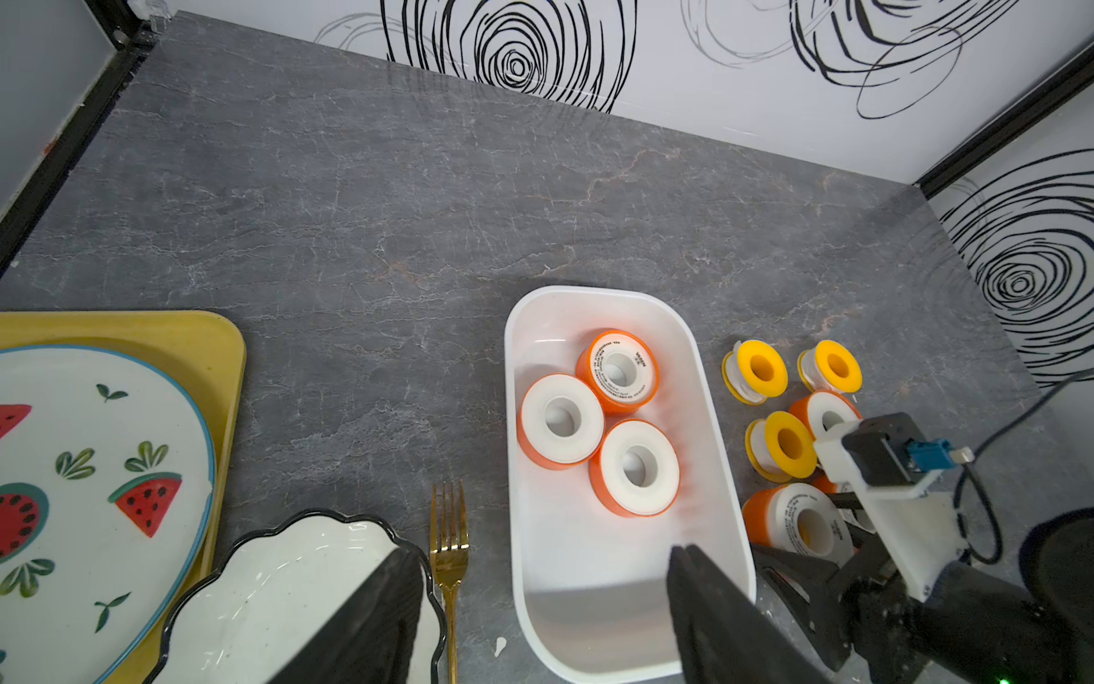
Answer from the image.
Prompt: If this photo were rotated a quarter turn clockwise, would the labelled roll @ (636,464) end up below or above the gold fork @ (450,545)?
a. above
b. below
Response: b.

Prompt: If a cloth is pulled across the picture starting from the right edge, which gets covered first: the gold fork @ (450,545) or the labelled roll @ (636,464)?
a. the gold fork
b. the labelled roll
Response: b.

